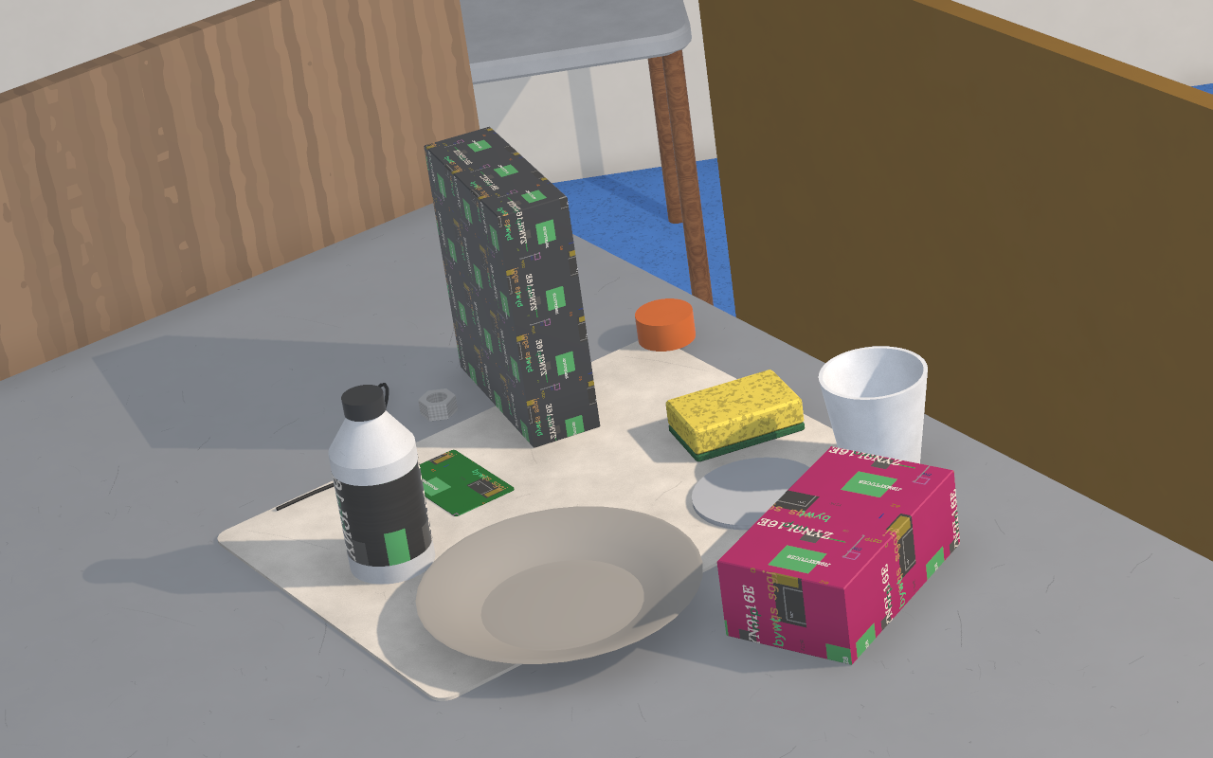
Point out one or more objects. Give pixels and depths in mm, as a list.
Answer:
- coaster (744, 490): 2341 mm
- card (460, 483): 2407 mm

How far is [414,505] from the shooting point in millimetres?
2280

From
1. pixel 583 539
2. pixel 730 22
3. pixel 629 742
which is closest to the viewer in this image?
pixel 629 742

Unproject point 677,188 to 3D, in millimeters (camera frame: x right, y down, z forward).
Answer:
(105, -283, 4746)

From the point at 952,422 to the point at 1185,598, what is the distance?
75.4 cm

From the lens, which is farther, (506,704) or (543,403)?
(543,403)

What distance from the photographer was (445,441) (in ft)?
8.101

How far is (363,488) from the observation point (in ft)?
7.411

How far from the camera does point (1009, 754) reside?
2028 mm

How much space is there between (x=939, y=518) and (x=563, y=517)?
277mm

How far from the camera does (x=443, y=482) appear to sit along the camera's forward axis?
2412 millimetres

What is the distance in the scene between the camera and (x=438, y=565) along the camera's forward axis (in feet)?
7.444

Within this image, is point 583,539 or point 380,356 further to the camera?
point 380,356

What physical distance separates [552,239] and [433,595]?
0.299m

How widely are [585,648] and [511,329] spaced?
1.051 feet

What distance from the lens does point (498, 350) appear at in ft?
8.041

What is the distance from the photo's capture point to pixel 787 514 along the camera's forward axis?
219.9 centimetres

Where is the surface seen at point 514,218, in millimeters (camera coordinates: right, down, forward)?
(-68, -118, 2354)
